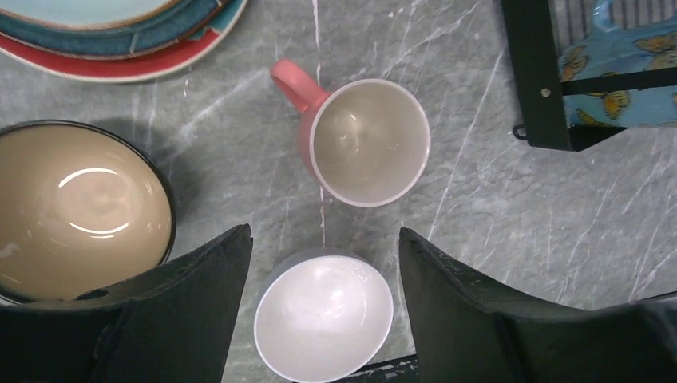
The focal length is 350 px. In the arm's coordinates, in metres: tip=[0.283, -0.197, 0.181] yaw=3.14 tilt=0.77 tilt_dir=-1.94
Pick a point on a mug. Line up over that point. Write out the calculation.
Mug: at (365, 129)
Spot straight below the gripper: (269, 179)
Error right in the image ≈ 0.084 m
Error up in the image ≈ 0.045 m
Image right, in the arm's axes = (cos(yaw), sin(yaw)) = (cos(3.14), sin(3.14)) = (-1.000, 0.002)
Image up, in the arm's axes = (-sin(yaw), cos(yaw)) = (-0.002, -1.000)
Move = error right × image right + error up × image up = 0.084 × (-1.000, 0.002) + 0.045 × (-0.002, -1.000) = (-0.084, -0.045) m
Target = tip + move = (0.283, -0.197) + (-0.084, -0.045) = (0.199, -0.242) m
Length of the move = √((-0.084)² + (-0.045)²) = 0.095 m
Lined up before moving (within 0.02 m)? 0.095 ≥ 0.02, so no
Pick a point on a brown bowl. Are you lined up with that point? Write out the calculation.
Brown bowl: at (88, 217)
Spot straight below the gripper: (269, 179)
Error right in the image ≈ -0.139 m
Error up in the image ≈ -0.021 m
Image right, in the arm's axes = (cos(yaw), sin(yaw)) = (cos(3.14), sin(3.14)) = (-1.000, 0.002)
Image up, in the arm's axes = (-sin(yaw), cos(yaw)) = (-0.002, -1.000)
Move = error right × image right + error up × image up = -0.139 × (-1.000, 0.002) + (-0.021) × (-0.002, -1.000) = (0.139, 0.021) m
Target = tip + move = (0.283, -0.197) + (0.139, 0.021) = (0.422, -0.176) m
Length of the move = √(0.139² + 0.021²) = 0.141 m
Lined up (within 0.02 m)? 0.141 ≥ 0.02, so no
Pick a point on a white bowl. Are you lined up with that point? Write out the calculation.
White bowl: at (322, 319)
Spot straight below the gripper: (269, 179)
Error right in the image ≈ 0.043 m
Error up in the image ≈ -0.133 m
Image right, in the arm's axes = (cos(yaw), sin(yaw)) = (cos(3.14), sin(3.14)) = (-1.000, 0.002)
Image up, in the arm's axes = (-sin(yaw), cos(yaw)) = (-0.002, -1.000)
Move = error right × image right + error up × image up = 0.043 × (-1.000, 0.002) + (-0.133) × (-0.002, -1.000) = (-0.043, 0.133) m
Target = tip + move = (0.283, -0.197) + (-0.043, 0.133) = (0.240, -0.064) m
Length of the move = √((-0.043)² + 0.133²) = 0.140 m
Lined up (within 0.02 m)? 0.140 ≥ 0.02, so no
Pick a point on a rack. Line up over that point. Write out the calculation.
Rack: at (546, 24)
Spot straight below the gripper: (269, 179)
Error right in the image ≈ 0.220 m
Error up in the image ≈ 0.133 m
Image right, in the arm's axes = (cos(yaw), sin(yaw)) = (cos(3.14), sin(3.14)) = (-1.000, 0.002)
Image up, in the arm's axes = (-sin(yaw), cos(yaw)) = (-0.002, -1.000)
Move = error right × image right + error up × image up = 0.220 × (-1.000, 0.002) + 0.133 × (-0.002, -1.000) = (-0.220, -0.133) m
Target = tip + move = (0.283, -0.197) + (-0.220, -0.133) = (0.063, -0.330) m
Length of the move = √((-0.220)² + (-0.133)²) = 0.257 m
Lined up before moving (within 0.02 m)? 0.257 ≥ 0.02, so no
